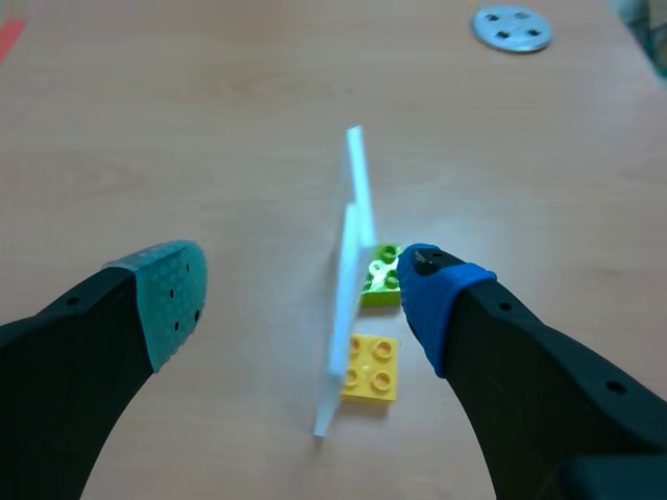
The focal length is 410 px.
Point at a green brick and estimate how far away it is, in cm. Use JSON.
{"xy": [381, 281], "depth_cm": 23.8}
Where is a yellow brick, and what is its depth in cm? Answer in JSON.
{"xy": [369, 379], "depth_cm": 20.6}
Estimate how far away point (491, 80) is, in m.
0.366
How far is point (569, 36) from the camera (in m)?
0.408
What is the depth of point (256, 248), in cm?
26.7
